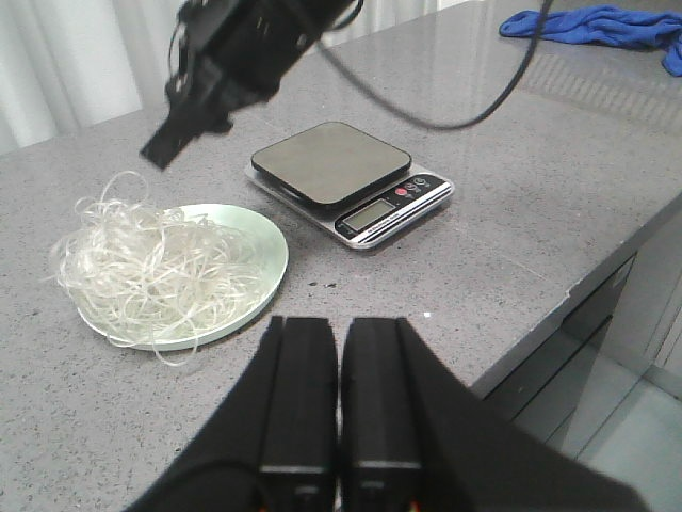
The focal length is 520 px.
depth from camera for the blue cloth at (x=597, y=24)
Report lengths in inches. No need to be exact. Number only.
Answer: 36
I need the actual distance from the plate at (x=268, y=251) to the blue cloth at (x=597, y=24), not the on-screen one. Report lengths in inches. No need to be exact. Number only.
Answer: 30
How much distance lies between the point at (x=568, y=446) and the point at (x=263, y=152), point to point, in inches? No need to be exact. Number only.
Answer: 40
Calculate the distance from the point at (x=578, y=297) to the point at (x=394, y=184). Report lengths in inches. No need to be exact. Number only.
Answer: 8
depth check: the point at (x=190, y=339) beyond the plate at (x=268, y=251)? Reply YES or NO.
Answer: NO
Tell me how far into the scene the point at (x=568, y=446) sits, measured from the camera. Report lengths in inches. No need to be exact. Number only.
Answer: 46
